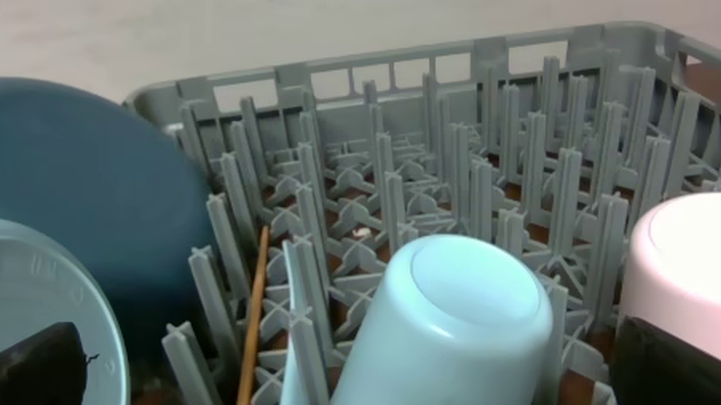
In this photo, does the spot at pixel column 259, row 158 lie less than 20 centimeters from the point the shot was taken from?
No.
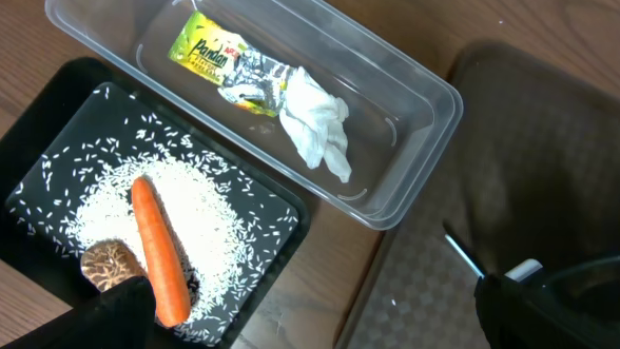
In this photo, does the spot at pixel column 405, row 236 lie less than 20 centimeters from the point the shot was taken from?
No.
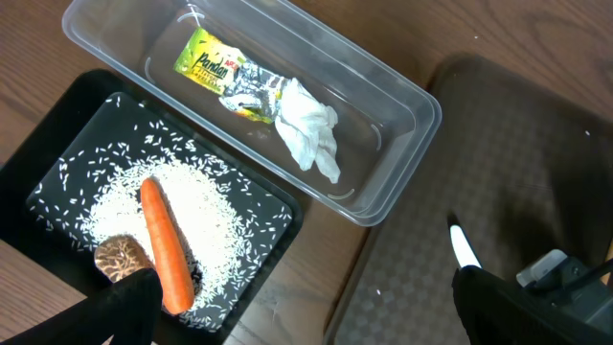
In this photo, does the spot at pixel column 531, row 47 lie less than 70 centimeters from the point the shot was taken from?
Yes.
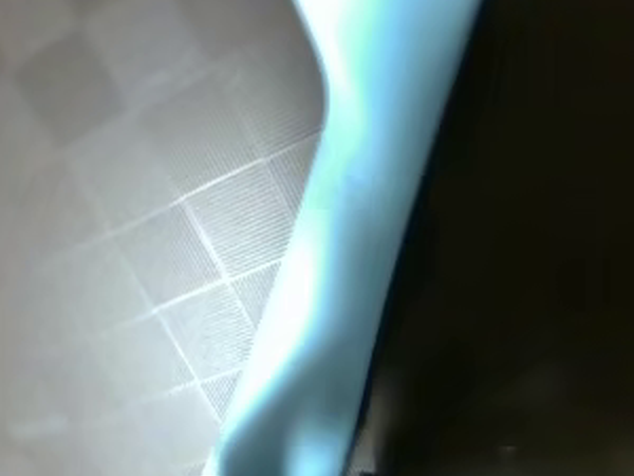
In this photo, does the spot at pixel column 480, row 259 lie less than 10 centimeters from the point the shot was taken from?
Yes.
